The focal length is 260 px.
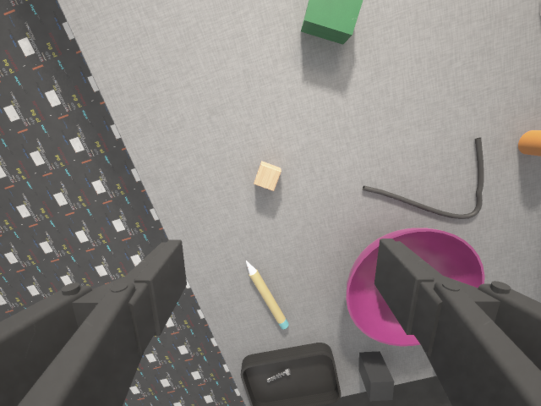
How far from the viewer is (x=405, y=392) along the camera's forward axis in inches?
27.75

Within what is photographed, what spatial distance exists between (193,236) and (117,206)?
114.0 cm

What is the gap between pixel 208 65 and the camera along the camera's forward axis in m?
0.319

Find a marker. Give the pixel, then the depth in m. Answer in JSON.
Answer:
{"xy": [267, 296], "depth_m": 0.400}

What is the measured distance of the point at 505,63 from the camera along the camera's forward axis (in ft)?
1.042

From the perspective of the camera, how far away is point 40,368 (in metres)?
0.072

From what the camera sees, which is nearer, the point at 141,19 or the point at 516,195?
the point at 141,19

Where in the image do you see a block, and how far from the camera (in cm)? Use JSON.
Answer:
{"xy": [331, 19], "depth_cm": 27.3}

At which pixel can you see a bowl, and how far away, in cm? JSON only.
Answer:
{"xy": [429, 248], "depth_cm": 37.8}

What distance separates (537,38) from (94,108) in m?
1.428

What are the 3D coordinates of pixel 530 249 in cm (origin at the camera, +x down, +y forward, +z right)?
(7.0, 39.2, 38.9)

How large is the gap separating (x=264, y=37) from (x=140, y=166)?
0.746ft

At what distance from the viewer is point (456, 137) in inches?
13.53

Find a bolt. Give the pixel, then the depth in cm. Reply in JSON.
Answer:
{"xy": [279, 375], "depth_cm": 45.3}

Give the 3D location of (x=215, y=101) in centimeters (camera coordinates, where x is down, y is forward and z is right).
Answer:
(-12.9, 33.1, -6.9)

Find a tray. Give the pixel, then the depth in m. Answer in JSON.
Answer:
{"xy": [295, 386], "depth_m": 0.469}

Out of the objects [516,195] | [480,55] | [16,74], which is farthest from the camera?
[16,74]

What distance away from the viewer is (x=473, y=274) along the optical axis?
0.349 meters

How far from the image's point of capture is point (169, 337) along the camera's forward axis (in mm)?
1559

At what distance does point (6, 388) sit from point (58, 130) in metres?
1.509

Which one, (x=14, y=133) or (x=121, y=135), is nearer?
(x=121, y=135)

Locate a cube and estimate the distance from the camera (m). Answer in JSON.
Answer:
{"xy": [267, 176], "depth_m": 0.331}

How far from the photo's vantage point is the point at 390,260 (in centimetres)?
10.6
